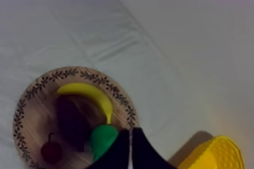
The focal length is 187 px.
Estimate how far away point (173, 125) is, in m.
0.51
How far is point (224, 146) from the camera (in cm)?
47.2
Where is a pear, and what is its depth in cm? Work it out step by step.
Pixel: (103, 139)
Opposite edges: (91, 148), (113, 126)
Size in the image = sqrt((113 - 91)**2 + (148 - 126)**2) = 31 px
Physical size ~ 6.6 cm
Depth = focal length * physical size / size in the image = 187 * 6.6 / 31 = 39.8 cm
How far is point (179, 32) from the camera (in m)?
0.51
